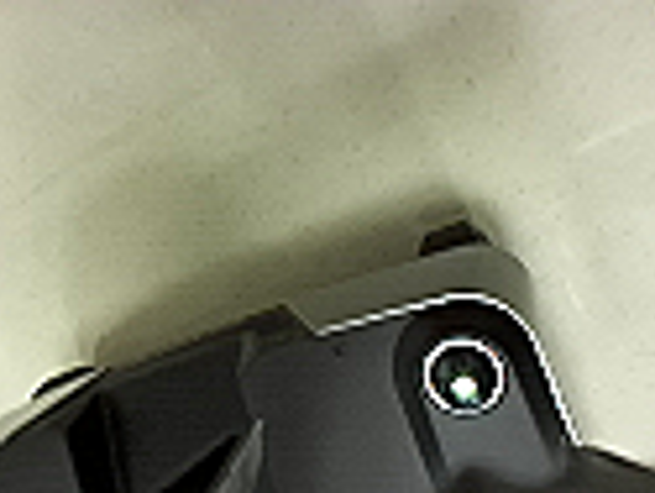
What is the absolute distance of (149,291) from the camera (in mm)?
723

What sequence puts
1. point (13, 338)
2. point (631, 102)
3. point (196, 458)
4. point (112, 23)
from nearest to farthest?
point (196, 458) → point (631, 102) → point (112, 23) → point (13, 338)

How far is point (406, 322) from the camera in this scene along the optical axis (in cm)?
34.2

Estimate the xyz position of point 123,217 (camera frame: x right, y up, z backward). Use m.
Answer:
(-0.307, 0.044, -0.722)

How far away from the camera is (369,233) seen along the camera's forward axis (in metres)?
0.624

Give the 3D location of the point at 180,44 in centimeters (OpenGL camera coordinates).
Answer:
(-20.4, 28.3, -66.8)

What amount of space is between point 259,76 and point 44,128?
1.190 ft

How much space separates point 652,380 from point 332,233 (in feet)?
1.400

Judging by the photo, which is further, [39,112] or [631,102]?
[39,112]

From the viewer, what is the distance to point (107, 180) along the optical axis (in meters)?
0.722

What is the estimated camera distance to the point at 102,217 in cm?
73.2

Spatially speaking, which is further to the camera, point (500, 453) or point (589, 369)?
point (589, 369)

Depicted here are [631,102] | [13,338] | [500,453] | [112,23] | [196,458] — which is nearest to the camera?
[500,453]

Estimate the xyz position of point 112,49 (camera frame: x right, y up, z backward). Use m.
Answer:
(-0.312, 0.287, -0.698)

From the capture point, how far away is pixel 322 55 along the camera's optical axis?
0.617 meters

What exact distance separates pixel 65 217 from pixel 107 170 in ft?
0.355

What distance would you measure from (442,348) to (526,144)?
0.345 meters

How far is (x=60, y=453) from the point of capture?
447 millimetres

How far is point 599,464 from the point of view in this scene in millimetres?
85

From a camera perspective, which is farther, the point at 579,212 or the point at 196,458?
the point at 579,212

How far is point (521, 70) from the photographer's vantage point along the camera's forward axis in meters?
0.557

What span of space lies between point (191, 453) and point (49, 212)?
1.646 ft

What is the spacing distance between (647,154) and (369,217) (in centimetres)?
32.9
